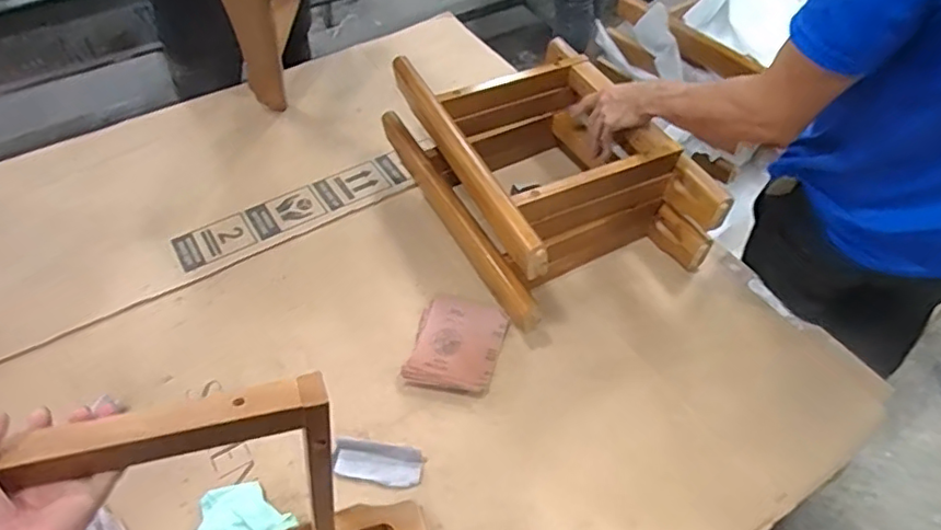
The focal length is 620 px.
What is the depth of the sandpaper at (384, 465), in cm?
79.6
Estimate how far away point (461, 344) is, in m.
0.899
